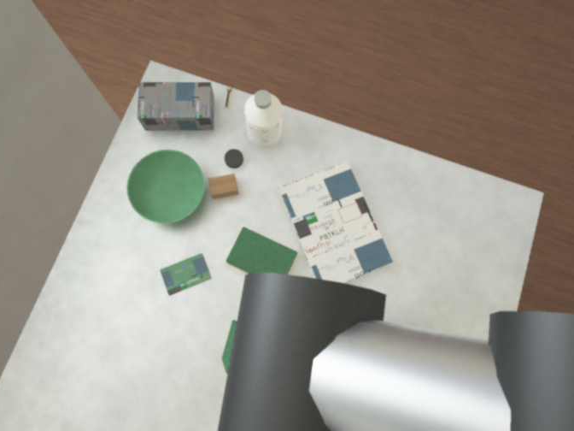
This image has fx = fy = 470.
Input: Need depth of the book located at (335,225) from the camera. Answer in mm. No need to be exact. Tell me briefly.
Output: Maybe 904 millimeters.
Input: Need depth of the bottle located at (263,119) from the camera. Answer in mm. No need to be exact. Tell me briefly.
Output: Maybe 845 millimeters.
Input: Need depth of the box located at (176,106) from the camera. Answer in mm. No need to be exact. Tell me briefly.
Output: Maybe 905 millimeters.
